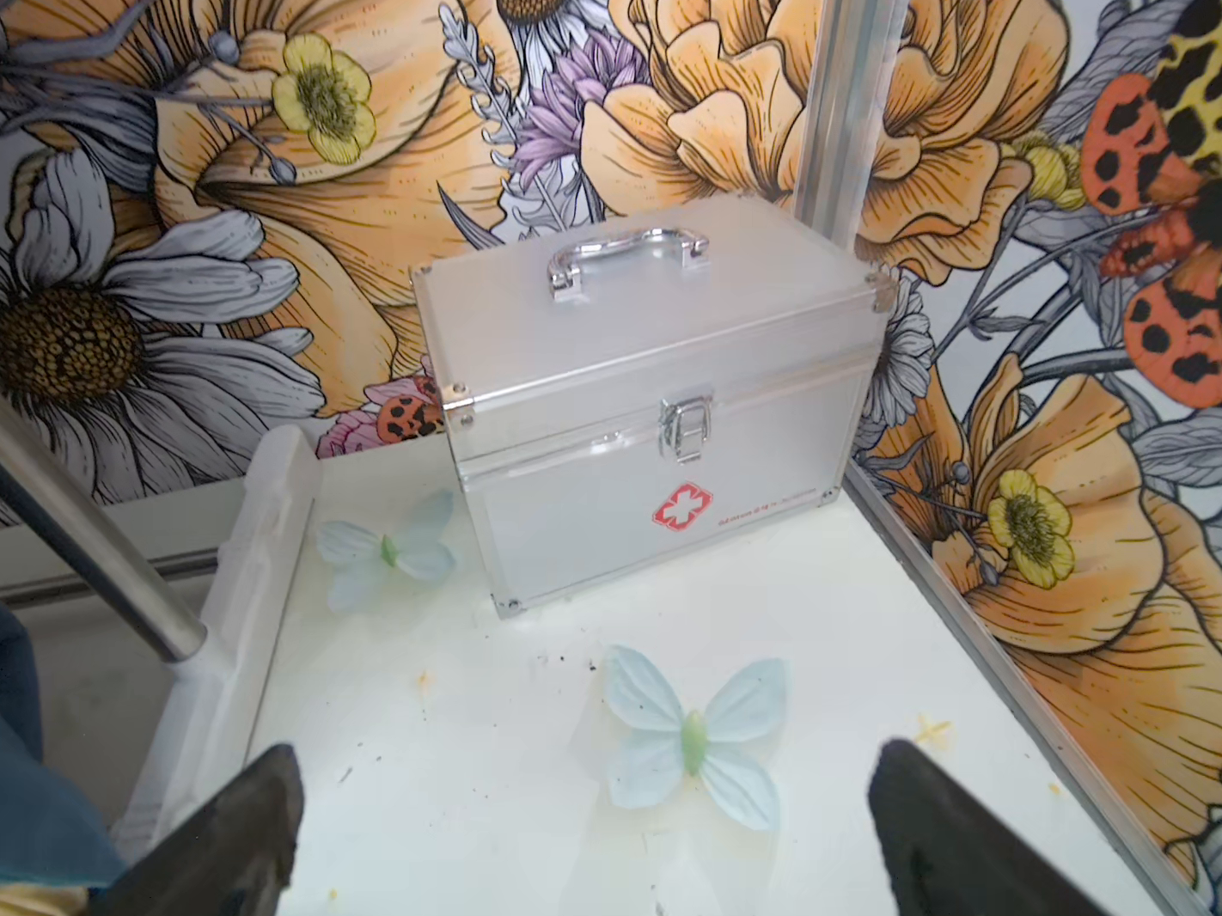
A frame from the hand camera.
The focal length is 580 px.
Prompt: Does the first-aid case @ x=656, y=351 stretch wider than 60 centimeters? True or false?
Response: false

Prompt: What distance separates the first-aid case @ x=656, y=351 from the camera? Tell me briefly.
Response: In camera coordinates, the first-aid case @ x=656, y=351 has a depth of 29.1 centimeters.

